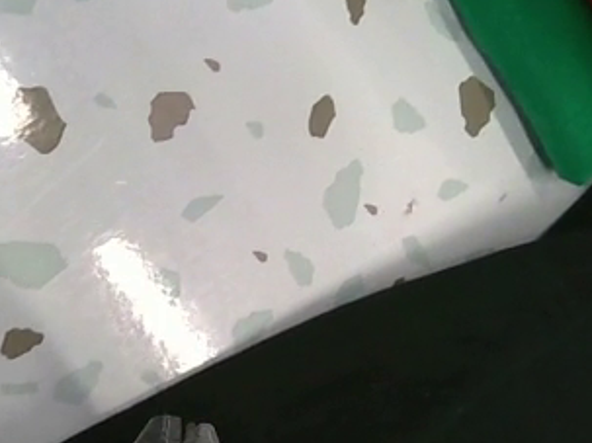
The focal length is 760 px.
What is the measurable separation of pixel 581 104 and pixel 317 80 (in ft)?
0.281

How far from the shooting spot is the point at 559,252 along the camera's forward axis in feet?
0.880

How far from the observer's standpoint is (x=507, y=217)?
281 mm

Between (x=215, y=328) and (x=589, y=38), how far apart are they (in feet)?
0.491

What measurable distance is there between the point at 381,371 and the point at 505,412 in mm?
57

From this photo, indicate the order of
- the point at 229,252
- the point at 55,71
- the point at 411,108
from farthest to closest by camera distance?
the point at 411,108
the point at 229,252
the point at 55,71

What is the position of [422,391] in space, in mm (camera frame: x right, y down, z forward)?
(43, 59, 262)

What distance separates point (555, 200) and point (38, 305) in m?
0.187

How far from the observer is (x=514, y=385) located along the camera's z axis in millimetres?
281

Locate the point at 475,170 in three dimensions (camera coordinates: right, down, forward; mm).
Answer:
(62, -17, 275)

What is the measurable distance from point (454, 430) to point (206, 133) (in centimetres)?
13.7

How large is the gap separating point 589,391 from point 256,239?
147 mm

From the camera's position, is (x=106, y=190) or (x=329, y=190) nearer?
(x=106, y=190)

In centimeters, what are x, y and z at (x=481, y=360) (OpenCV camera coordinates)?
(6.4, 4.9, 26.9)

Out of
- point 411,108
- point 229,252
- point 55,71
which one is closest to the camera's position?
point 55,71

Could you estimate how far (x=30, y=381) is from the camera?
215 mm

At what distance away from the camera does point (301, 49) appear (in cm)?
24.8

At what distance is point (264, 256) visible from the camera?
0.802ft

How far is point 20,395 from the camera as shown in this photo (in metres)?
0.214

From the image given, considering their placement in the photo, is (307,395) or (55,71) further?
(307,395)

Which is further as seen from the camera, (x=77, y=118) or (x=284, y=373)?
(x=284, y=373)

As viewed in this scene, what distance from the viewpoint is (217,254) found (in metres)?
0.238

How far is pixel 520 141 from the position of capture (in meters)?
0.282
